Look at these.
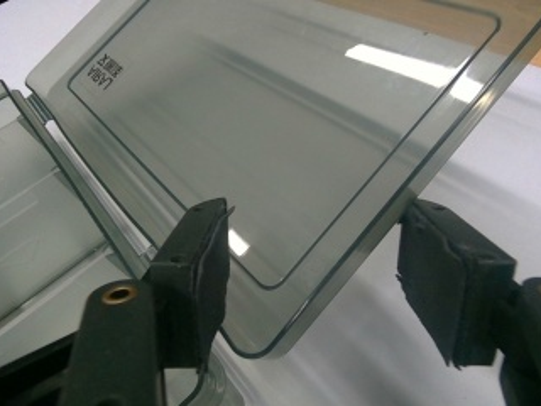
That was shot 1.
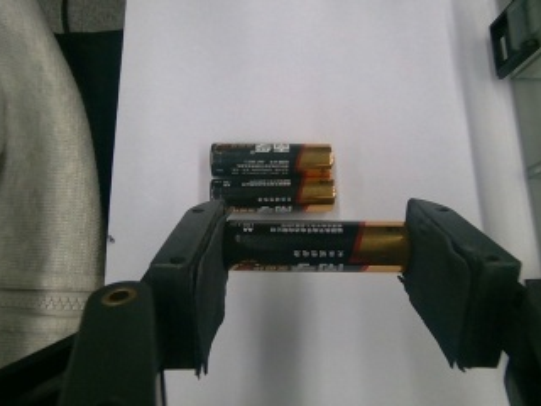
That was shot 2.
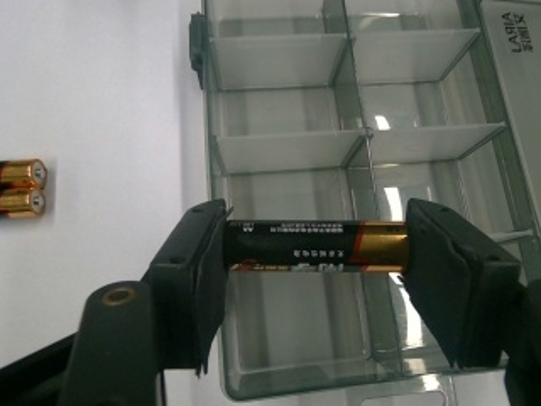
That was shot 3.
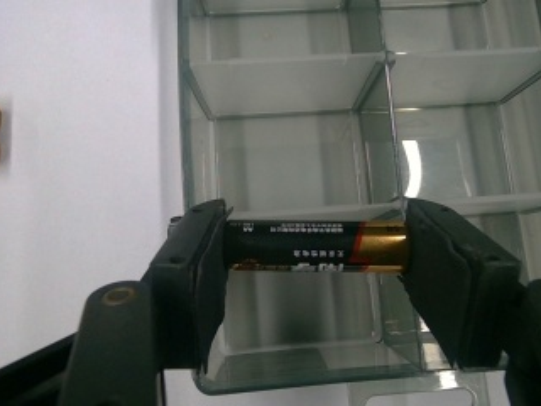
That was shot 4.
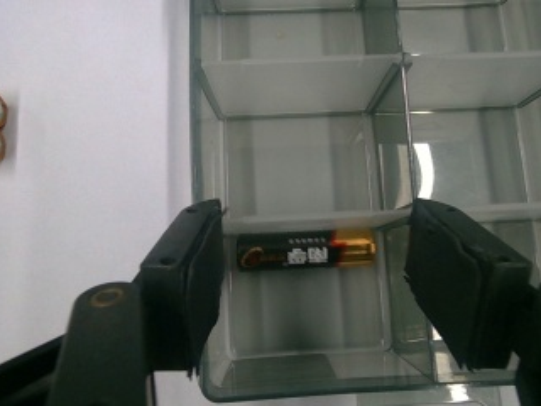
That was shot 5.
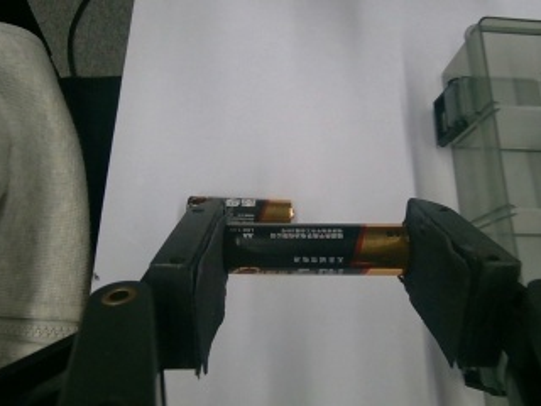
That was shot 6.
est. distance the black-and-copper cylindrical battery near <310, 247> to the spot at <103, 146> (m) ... 0.245
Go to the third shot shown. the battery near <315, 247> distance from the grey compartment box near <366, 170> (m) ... 0.082
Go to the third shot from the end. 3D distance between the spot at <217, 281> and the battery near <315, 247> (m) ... 0.023
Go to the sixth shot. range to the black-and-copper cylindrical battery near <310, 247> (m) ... 0.084
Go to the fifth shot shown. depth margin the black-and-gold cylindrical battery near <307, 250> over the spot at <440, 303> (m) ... 0.048
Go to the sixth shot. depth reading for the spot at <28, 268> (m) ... 0.210
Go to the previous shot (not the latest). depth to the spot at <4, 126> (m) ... 0.154
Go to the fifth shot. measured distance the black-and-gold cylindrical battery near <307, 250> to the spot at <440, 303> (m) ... 0.053
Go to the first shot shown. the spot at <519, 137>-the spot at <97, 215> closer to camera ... spot at <97, 215>
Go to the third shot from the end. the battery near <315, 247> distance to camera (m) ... 0.083
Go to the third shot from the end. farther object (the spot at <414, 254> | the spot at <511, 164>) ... spot at <511, 164>
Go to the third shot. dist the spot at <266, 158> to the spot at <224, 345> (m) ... 0.082
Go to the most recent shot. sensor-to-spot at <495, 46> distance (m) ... 0.186
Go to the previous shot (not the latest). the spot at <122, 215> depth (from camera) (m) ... 0.148
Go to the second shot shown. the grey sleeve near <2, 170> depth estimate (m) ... 0.199
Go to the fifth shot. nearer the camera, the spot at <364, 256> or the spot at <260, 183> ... spot at <364, 256>
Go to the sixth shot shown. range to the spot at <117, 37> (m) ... 0.899
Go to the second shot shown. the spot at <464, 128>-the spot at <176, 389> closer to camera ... spot at <176, 389>
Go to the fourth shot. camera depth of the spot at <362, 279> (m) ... 0.144
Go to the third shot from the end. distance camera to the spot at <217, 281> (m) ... 0.081
